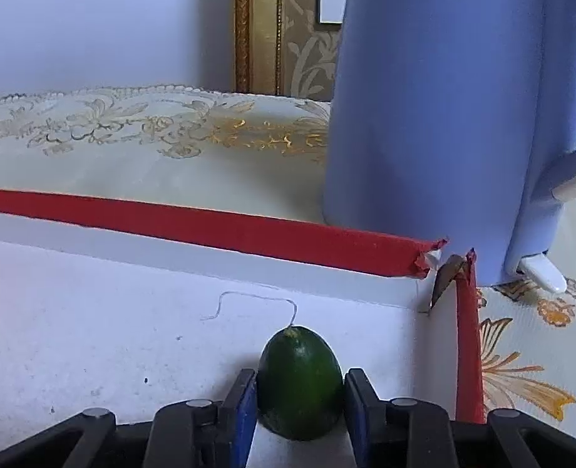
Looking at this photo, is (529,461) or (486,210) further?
(486,210)

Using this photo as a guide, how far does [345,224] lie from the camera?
0.862 feet

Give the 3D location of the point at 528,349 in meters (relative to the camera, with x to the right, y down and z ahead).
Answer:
(0.112, 0.052, 0.192)

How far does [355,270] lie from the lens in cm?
20.8

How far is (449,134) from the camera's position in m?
0.20

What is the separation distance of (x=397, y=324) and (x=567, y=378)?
0.277 feet

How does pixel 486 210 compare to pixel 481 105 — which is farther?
pixel 486 210

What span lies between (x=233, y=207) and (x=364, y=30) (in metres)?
0.14

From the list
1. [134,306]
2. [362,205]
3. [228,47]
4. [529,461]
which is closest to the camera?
[529,461]

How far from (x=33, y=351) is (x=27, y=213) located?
0.10m

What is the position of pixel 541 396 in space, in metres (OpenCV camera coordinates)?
(0.108, 0.068, 0.169)

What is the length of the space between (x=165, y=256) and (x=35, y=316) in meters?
0.07

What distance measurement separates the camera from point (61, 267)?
0.766 ft

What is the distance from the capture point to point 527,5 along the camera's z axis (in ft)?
0.54

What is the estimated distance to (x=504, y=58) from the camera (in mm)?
176

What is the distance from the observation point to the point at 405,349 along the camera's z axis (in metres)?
0.19

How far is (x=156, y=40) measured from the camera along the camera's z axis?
31.23 inches

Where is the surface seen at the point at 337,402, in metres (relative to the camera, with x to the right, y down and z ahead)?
(0.015, 0.050, 0.133)

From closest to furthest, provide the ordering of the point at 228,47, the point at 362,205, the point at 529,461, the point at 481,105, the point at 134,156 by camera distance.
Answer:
the point at 529,461, the point at 481,105, the point at 362,205, the point at 134,156, the point at 228,47

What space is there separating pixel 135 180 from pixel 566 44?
0.28 meters

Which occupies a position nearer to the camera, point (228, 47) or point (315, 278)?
point (315, 278)

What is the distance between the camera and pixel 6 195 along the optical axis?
24.5cm

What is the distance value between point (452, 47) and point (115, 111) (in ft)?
1.26
